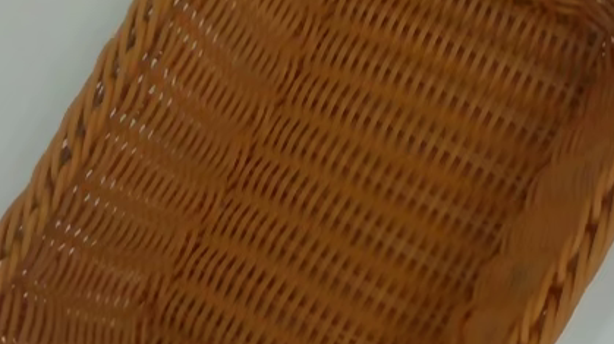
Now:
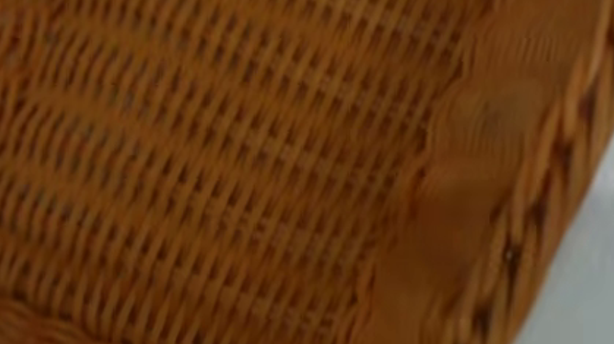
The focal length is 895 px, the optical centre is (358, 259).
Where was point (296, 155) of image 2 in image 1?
[382, 295]
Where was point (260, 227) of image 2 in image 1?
[352, 342]
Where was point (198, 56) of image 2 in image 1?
[322, 224]
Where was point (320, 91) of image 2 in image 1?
[402, 253]
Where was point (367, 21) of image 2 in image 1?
[438, 210]
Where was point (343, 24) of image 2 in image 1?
[422, 211]
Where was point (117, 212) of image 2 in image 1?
[254, 323]
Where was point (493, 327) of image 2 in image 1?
out of view
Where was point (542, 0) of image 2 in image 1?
[553, 205]
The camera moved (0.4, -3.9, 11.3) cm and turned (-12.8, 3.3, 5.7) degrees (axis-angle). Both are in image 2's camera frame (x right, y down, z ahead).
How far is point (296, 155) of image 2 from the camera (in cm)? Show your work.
Match in image 1: (382, 295)
Lens distortion: small
With the camera's turn undone = (382, 295) rotated by (12.8, -3.3, -5.7) degrees = (324, 93)
Parallax in y = 93 - 155 = -62 px
Pixels from centre = 93 - 259 = -166 px
Depth = (focal length × move down - pixels from centre × move ahead) / parallax = (895 × (-3.9) - (-166) × 11.3) / (-62) = (-3490.5 - (-1875.8)) / (-62) = -1614.7 / (-62) = 26.0 cm
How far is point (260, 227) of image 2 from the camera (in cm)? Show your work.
Match in image 1: (352, 342)
Lens distortion: small
With the camera's turn undone = (352, 342) rotated by (12.8, -3.3, -5.7) degrees = (298, 144)
Parallax in y = 144 - 227 = -83 px
Pixels from centre = 144 - 259 = -115 px
Depth = (focal length × move down - pixels from centre × move ahead) / parallax = (895 × (-3.9) - (-115) × 11.3) / (-83) = (-3490.5 - (-1299.5)) / (-83) = -2191 / (-83) = 26.4 cm
